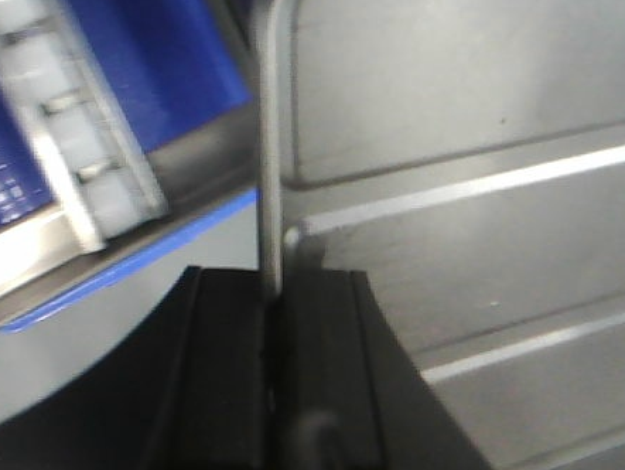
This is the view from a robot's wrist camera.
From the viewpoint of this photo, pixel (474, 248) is 16.0cm away.
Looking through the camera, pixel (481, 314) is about 17.1cm away.
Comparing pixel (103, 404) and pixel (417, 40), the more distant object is pixel (417, 40).
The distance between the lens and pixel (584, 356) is 18.7cm.
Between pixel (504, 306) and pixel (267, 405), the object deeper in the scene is pixel (504, 306).
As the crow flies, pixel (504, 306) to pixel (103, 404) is 11.5cm.
